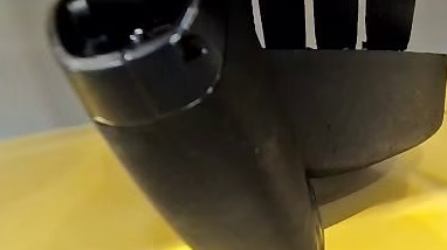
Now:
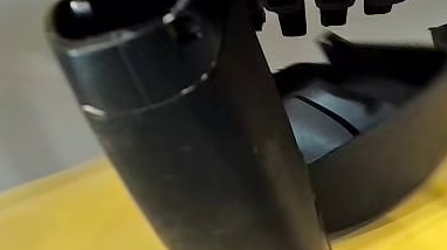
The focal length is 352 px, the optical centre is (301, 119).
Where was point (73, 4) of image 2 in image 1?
on the gripper
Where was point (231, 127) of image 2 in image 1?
on the gripper
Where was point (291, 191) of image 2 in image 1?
on the gripper
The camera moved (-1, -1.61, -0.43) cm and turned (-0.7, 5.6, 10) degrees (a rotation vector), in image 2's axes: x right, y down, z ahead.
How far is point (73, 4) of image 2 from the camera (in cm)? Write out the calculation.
In image 1: it moves with the camera, so can't triangulate
Depth by eye ≈ 5.5 cm
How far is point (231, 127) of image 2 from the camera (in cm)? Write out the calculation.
In image 1: it moves with the camera, so can't triangulate
Depth by eye ≈ 5.8 cm
